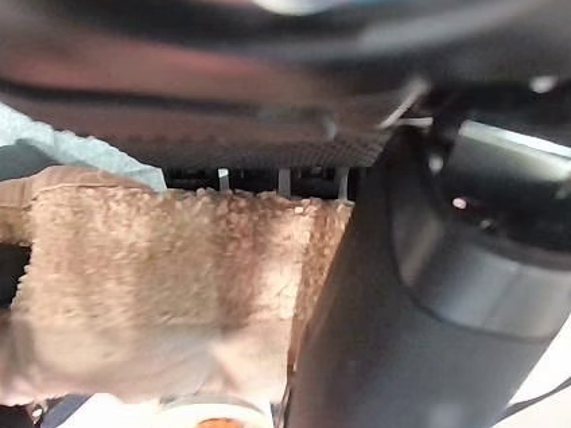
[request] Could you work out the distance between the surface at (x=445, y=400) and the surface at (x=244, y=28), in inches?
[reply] 2.4 inches.
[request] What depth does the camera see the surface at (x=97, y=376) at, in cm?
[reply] 12.6 centimetres.
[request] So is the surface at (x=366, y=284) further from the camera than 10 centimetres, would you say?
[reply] No.
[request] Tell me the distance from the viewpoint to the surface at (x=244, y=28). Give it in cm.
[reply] 5.1 centimetres.
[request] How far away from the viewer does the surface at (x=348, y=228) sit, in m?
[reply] 0.076 metres.
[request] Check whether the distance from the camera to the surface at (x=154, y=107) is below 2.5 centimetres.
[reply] No.
